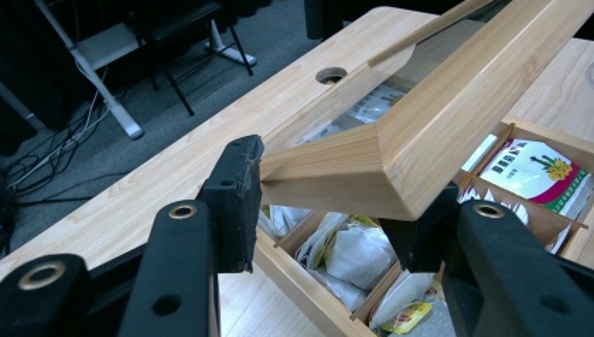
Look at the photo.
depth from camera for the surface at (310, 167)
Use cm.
9.6
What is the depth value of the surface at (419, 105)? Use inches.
3.2
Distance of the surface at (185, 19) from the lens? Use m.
1.430
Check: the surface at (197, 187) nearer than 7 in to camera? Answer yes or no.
No.
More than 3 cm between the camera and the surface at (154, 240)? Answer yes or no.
Yes.
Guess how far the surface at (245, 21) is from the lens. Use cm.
237.0
